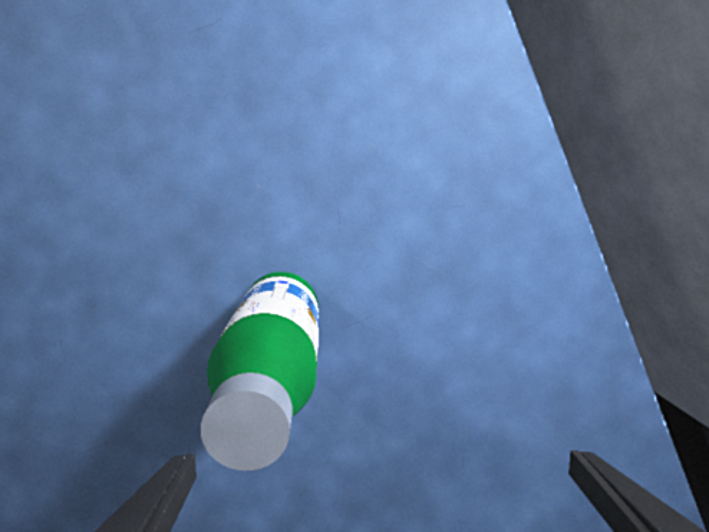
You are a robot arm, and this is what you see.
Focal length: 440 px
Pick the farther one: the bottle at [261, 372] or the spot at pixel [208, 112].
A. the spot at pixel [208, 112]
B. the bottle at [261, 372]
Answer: A.
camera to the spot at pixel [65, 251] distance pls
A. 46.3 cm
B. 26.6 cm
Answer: B.
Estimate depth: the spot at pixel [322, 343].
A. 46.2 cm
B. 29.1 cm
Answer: B.
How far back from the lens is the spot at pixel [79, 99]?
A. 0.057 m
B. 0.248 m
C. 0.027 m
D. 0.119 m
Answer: B.
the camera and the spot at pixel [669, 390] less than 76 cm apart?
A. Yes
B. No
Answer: B.
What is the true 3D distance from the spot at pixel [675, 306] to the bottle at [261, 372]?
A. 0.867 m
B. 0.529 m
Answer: A.
